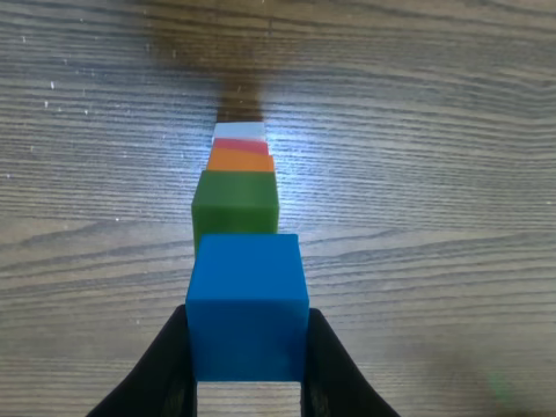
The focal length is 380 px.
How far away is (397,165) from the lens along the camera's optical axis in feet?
0.72

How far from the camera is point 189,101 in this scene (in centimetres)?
19.5

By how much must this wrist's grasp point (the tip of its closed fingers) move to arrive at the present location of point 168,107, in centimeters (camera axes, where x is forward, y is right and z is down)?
(9.6, -5.1, -8.5)

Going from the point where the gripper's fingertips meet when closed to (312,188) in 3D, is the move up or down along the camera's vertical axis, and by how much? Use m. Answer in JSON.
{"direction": "up", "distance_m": 0.043}

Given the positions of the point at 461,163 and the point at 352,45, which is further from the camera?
the point at 461,163

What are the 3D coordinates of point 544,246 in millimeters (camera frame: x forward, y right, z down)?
(253, 170, 24)

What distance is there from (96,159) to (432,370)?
283mm

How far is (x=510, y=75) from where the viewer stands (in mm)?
203

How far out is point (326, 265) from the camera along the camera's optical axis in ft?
0.81

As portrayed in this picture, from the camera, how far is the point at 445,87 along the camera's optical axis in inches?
7.96

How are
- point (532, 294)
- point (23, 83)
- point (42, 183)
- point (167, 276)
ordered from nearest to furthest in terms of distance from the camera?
point (23, 83)
point (42, 183)
point (167, 276)
point (532, 294)

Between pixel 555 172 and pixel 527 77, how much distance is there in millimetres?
62

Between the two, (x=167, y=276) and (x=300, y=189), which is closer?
(x=300, y=189)

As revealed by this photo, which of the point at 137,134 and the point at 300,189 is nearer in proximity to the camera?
the point at 137,134

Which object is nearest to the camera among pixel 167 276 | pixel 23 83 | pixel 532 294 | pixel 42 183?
pixel 23 83

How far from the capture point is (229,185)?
12.5 cm

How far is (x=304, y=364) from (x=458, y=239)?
19.3 cm

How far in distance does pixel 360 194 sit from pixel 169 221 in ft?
0.38

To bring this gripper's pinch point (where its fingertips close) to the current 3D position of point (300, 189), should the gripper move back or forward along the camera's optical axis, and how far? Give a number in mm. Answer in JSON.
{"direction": "forward", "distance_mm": 123}

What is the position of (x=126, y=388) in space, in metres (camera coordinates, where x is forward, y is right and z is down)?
(0.061, -0.025, 0.030)

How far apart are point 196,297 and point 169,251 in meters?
0.16

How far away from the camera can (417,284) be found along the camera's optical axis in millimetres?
259

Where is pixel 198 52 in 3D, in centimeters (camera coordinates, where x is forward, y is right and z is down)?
(18.5, -3.9, -7.7)

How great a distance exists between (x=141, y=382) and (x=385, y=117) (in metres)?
0.18

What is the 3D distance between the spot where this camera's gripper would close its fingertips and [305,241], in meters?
0.14

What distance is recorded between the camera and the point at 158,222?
0.736ft

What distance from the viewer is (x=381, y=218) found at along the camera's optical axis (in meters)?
0.23
